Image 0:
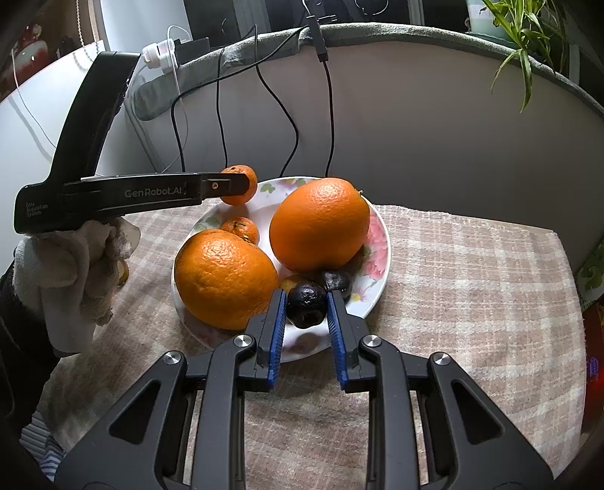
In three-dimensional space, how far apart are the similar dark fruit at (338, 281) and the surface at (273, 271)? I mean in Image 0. about 41 millimeters
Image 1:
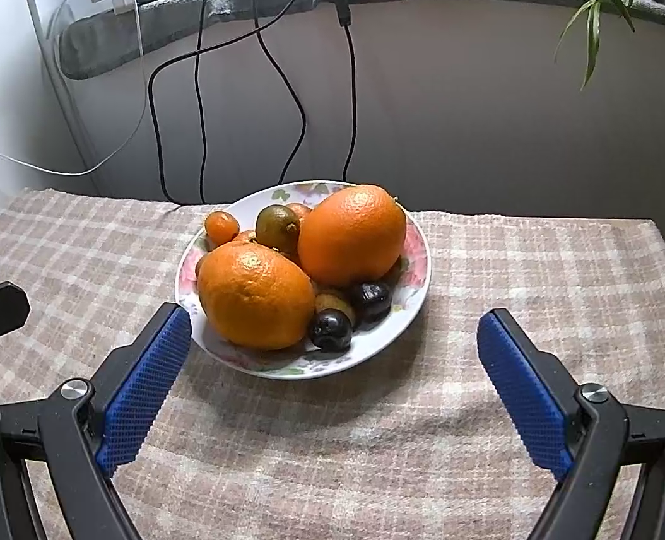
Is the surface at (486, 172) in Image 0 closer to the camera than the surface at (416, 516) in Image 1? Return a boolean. false
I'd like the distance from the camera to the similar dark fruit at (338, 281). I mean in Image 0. about 144 millimeters
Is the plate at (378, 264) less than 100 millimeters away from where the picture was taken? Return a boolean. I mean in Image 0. false
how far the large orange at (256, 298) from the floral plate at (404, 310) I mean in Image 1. about 90 millimeters
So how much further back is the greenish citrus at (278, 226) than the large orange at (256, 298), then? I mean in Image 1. about 53 millimeters
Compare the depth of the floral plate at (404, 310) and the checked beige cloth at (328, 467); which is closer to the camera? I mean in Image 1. the checked beige cloth
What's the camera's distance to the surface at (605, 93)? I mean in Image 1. about 319 millimeters
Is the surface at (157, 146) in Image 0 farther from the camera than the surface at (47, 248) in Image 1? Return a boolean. true
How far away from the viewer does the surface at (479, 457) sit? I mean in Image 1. about 191 millimeters
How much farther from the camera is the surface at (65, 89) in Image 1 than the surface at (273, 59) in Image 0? 206 millimeters
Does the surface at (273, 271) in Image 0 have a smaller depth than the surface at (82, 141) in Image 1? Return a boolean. true
